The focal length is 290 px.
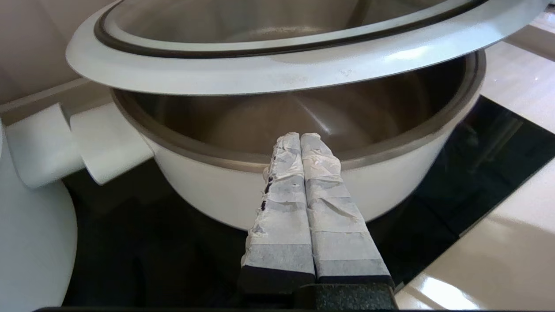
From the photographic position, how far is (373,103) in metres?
0.325

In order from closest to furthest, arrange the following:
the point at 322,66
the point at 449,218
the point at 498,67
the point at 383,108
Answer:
the point at 322,66 → the point at 449,218 → the point at 383,108 → the point at 498,67

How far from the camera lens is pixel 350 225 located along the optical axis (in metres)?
0.082

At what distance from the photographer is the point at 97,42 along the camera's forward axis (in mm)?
181

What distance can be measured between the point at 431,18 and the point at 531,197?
0.238 m

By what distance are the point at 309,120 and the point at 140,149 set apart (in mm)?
182

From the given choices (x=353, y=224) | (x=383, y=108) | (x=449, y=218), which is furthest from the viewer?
(x=383, y=108)

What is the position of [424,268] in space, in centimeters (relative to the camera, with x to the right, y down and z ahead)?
(12.2, 9.4, 23.5)

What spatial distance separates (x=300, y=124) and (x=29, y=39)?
34.8 centimetres

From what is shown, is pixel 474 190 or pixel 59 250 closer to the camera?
pixel 59 250

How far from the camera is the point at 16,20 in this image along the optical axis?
33.3cm

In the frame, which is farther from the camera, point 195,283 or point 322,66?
point 195,283

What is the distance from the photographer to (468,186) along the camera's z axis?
0.283 metres

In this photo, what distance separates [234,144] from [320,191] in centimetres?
22.6

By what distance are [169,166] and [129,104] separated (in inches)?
2.16

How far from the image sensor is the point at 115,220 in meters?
0.268

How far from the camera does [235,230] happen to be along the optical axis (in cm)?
26.0

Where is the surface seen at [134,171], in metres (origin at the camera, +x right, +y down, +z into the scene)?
(-0.153, 0.016, 0.304)

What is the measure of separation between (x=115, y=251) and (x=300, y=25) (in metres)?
0.330

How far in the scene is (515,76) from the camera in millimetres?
389

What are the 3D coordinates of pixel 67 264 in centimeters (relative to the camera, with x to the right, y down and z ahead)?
(-17.5, 9.0, 23.3)

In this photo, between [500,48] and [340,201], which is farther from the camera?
[500,48]

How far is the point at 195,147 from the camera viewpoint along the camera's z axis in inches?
7.19
